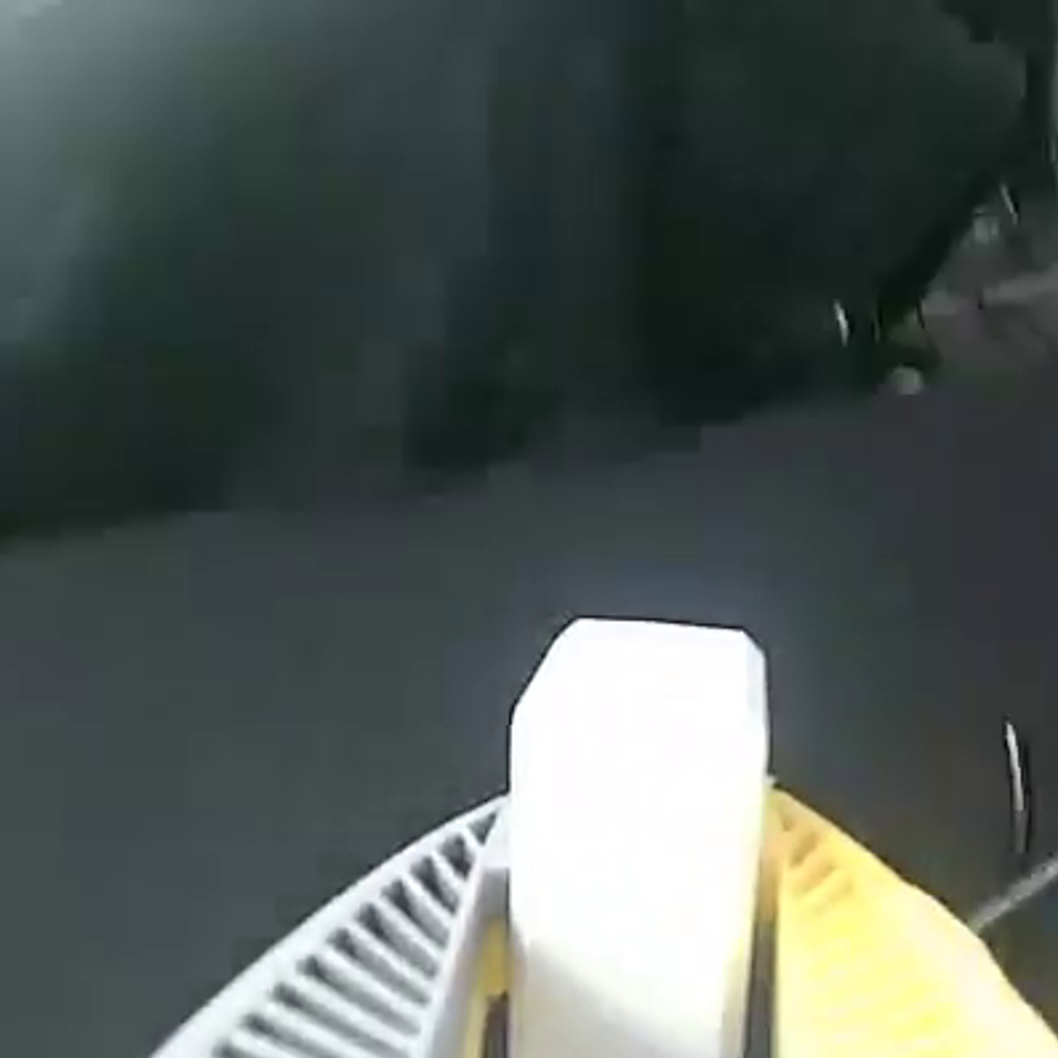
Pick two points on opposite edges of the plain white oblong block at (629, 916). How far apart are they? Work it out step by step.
Actual span ≈ 2.2 cm
Opposite edges: (509, 909), (751, 925)
Apparent span = √((751 - 509)² + (925 - 909)²) = 243 px
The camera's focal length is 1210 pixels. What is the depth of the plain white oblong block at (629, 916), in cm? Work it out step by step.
Distance = focal length × actual span / apparent span = 1210 × 2.2 / 243 = 11.0 cm
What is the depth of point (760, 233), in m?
0.484
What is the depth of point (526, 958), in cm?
11.2
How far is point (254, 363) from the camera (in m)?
0.489
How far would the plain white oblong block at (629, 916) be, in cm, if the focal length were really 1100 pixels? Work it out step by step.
Distance = focal length × actual span / apparent span = 1100 × 2.2 / 243 = 10.0 cm
